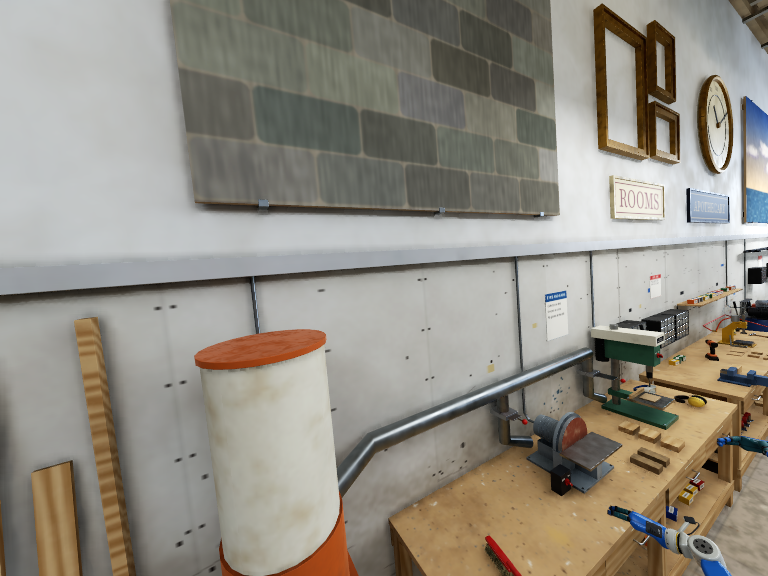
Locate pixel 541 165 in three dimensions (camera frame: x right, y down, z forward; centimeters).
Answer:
(118.9, -92.4, 210.4)

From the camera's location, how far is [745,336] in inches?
157.79

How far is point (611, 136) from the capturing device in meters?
2.72

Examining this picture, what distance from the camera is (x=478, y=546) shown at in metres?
1.36

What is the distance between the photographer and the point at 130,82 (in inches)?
39.85

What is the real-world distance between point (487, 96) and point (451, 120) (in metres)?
0.39

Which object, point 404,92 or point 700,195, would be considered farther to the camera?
point 700,195

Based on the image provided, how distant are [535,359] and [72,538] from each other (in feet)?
8.42

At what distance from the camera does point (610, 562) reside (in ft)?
4.38

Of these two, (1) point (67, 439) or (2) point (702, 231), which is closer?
(1) point (67, 439)

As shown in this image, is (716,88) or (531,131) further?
(716,88)

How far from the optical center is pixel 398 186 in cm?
150.2

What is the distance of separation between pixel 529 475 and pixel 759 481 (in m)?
2.82

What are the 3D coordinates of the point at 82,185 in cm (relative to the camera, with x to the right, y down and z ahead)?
(-103.4, -35.1, 95.6)

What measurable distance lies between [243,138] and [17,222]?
759mm

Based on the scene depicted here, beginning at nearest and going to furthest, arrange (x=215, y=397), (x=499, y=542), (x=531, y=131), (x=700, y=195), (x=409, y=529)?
(x=215, y=397), (x=499, y=542), (x=409, y=529), (x=531, y=131), (x=700, y=195)

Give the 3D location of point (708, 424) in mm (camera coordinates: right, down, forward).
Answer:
(2478, 1043, 2130)

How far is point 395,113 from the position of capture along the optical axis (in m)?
1.49

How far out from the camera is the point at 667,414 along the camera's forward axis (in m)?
2.25

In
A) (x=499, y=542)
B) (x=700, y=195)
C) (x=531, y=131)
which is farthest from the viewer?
(x=700, y=195)

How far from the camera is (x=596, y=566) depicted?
124.2 centimetres

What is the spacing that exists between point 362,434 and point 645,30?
4.92 metres

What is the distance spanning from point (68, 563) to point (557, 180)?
3243mm
